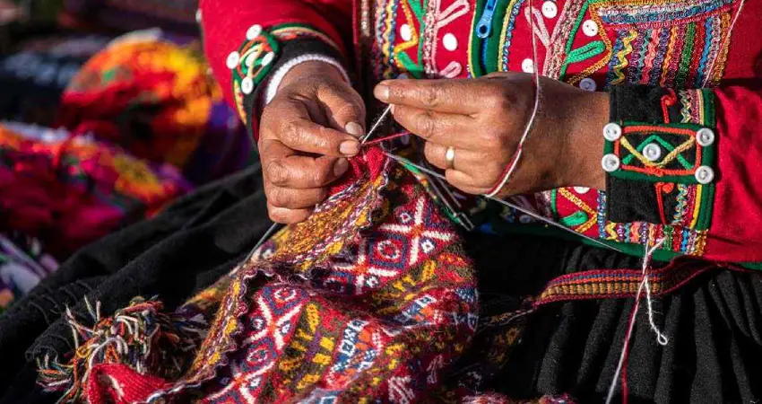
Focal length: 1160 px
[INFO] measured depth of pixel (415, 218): 82.6 cm
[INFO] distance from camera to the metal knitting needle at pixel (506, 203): 84.9 cm
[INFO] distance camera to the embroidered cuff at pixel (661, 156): 75.9 cm
